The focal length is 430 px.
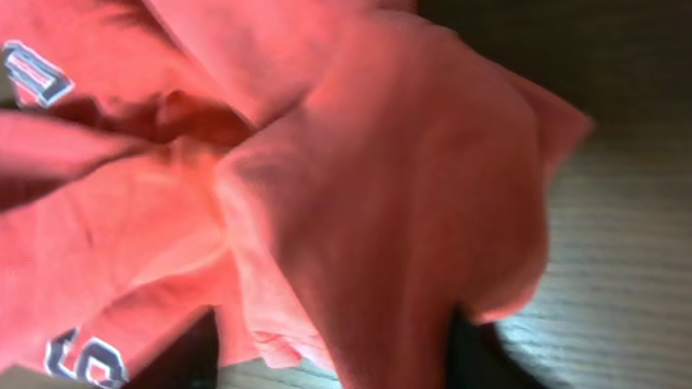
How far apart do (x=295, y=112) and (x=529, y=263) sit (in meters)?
0.07

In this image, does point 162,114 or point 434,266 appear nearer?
point 434,266

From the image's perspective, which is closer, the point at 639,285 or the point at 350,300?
the point at 350,300

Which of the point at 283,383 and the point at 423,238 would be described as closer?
the point at 423,238

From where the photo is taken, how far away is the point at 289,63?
142 mm

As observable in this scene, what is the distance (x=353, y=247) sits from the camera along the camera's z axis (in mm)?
100

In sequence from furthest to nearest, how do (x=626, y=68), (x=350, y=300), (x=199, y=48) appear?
1. (x=199, y=48)
2. (x=626, y=68)
3. (x=350, y=300)

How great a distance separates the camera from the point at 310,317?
9.4 centimetres

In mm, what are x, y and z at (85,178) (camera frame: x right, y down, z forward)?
(-105, -7, 166)

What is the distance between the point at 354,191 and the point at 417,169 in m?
0.02

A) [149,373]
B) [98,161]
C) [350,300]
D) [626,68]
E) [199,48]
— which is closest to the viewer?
[149,373]

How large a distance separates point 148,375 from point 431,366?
0.06 meters

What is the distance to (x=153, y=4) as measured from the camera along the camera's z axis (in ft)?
0.53

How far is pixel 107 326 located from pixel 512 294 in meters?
0.17

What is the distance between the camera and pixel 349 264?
0.322 feet

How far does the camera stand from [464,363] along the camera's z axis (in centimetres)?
8.2

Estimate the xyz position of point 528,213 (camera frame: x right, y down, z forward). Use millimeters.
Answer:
(46, 5, 109)

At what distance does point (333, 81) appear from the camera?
0.405 feet

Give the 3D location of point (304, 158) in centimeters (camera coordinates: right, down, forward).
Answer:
(-1.1, -0.9, 11.1)

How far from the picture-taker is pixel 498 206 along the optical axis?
107 millimetres

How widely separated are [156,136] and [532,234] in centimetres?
15.3

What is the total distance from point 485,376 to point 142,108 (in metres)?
0.18

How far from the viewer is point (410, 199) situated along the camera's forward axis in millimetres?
104
